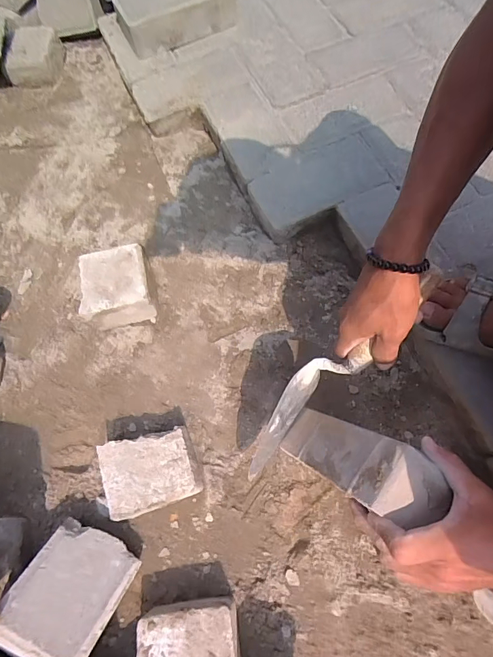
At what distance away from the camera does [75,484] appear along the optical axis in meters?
0.532

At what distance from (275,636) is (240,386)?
31.3 cm

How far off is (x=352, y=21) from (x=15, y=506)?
0.985 meters

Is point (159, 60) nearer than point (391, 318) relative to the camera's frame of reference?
No

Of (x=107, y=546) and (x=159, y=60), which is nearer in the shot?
(x=107, y=546)

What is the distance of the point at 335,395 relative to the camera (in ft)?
1.833

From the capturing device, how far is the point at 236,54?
752mm

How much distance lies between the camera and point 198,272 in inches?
26.12

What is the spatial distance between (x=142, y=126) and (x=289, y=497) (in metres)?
0.707

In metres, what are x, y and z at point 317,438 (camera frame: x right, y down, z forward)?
(0.079, 0.122, 0.427)

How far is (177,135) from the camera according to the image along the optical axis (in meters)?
0.749

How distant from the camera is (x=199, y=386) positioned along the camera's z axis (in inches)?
22.91

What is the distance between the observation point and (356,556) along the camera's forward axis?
1.585ft

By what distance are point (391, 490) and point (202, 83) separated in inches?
28.97

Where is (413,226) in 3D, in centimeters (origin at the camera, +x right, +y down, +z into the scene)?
(14.9, -9.0, 34.9)

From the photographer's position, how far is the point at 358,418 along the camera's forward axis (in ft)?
1.795

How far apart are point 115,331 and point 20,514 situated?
276 millimetres

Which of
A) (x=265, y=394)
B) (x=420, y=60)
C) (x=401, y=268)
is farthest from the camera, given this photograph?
(x=420, y=60)

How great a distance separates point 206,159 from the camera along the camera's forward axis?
0.745 metres

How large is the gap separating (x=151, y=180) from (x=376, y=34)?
499 mm

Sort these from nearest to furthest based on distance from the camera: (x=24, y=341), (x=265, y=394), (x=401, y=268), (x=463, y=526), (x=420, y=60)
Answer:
1. (x=463, y=526)
2. (x=401, y=268)
3. (x=265, y=394)
4. (x=24, y=341)
5. (x=420, y=60)

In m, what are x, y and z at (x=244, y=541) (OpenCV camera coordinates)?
(-0.002, 0.279, 0.503)

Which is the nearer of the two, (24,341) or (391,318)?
(391,318)
